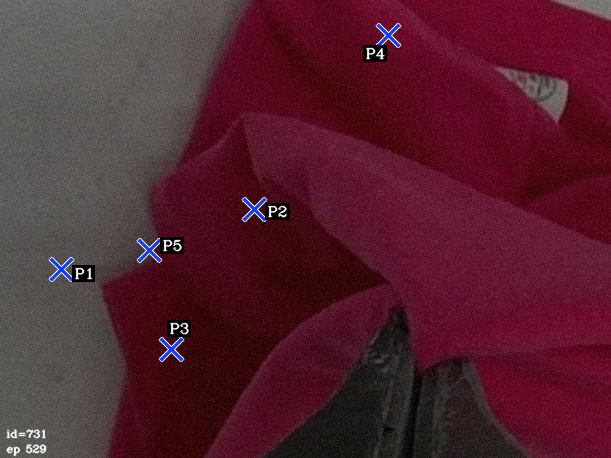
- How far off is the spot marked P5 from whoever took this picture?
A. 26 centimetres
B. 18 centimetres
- A
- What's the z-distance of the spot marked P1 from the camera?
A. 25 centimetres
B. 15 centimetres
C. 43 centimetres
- A
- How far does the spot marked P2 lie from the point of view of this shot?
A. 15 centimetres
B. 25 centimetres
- B
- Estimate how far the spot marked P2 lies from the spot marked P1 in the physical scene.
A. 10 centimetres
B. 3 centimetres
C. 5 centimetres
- C
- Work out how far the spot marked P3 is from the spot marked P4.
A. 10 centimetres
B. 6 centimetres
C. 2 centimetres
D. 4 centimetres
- A
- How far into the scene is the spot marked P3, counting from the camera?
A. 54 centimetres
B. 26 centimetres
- B
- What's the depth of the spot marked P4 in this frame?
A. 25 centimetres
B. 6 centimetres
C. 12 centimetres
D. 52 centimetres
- A
